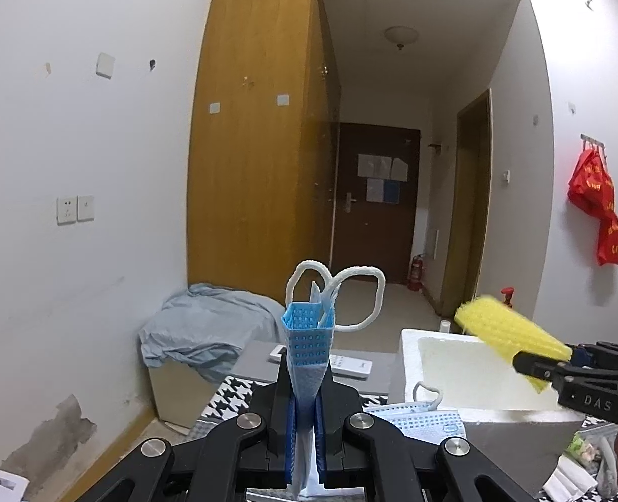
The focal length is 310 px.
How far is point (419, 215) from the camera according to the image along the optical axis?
12.530 feet

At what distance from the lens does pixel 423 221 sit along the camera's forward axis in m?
3.823

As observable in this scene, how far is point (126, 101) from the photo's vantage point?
94.7 centimetres

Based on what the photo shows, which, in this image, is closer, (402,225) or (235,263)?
(235,263)

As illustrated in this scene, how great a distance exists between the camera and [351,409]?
0.082 m

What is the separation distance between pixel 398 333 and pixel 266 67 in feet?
7.185

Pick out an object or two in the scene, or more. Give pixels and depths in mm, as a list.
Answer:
- blue pleated face mask [309, 358]: 86 mm

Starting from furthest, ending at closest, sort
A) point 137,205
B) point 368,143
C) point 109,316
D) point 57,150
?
point 368,143
point 137,205
point 109,316
point 57,150

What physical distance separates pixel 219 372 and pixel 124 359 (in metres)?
0.423

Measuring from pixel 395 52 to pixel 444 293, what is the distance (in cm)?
245.0

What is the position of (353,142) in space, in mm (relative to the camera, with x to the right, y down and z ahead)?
(569, -1412, 3809)

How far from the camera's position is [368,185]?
386.0 cm

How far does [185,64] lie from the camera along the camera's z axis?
128.6cm

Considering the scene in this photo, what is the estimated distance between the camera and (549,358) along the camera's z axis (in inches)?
7.05

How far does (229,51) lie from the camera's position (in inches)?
53.99

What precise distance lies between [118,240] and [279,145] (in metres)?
0.846

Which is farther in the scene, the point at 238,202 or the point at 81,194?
the point at 238,202

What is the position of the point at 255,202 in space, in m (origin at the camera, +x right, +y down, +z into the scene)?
(-0.258, -0.238, 1.484)
